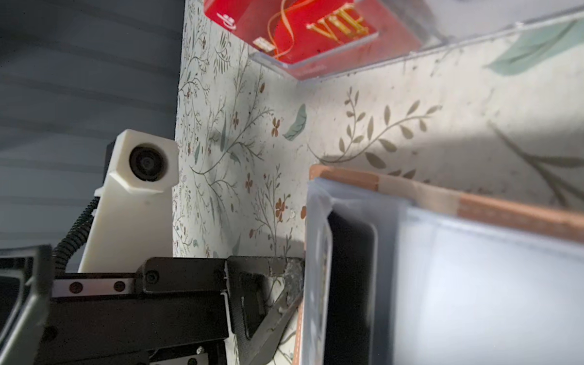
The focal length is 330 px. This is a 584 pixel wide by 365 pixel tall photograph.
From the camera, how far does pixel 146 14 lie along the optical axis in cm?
56.9

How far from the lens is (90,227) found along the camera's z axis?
0.200 m

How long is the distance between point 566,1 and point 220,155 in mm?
286

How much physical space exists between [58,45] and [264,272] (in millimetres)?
531

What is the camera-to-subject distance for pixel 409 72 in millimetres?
116

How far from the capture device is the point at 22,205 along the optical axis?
1.825 feet

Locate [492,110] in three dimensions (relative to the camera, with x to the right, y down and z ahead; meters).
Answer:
(0.055, -0.018, 0.086)

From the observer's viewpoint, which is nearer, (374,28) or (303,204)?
(374,28)

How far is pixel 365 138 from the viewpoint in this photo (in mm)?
134

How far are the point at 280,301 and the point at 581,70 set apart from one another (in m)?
0.144

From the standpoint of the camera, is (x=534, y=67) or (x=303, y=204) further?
(x=303, y=204)

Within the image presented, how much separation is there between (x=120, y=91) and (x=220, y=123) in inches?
13.10

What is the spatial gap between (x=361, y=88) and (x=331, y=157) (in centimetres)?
3.2

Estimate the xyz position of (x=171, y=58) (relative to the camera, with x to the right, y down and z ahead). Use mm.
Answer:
(-201, -193, 597)

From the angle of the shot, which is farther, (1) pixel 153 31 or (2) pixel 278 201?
(1) pixel 153 31

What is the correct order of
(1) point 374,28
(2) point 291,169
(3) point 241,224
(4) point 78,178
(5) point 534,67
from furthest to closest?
1. (4) point 78,178
2. (3) point 241,224
3. (2) point 291,169
4. (1) point 374,28
5. (5) point 534,67

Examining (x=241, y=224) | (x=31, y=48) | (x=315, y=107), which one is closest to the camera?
(x=315, y=107)

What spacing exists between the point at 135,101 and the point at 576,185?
24.63 inches

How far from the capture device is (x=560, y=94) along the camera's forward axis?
0.235 feet

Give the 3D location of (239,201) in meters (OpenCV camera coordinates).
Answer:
(-0.041, 0.016, 0.268)

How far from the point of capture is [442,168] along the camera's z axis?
99 millimetres

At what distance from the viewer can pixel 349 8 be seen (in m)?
0.107

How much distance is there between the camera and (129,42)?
0.568 metres
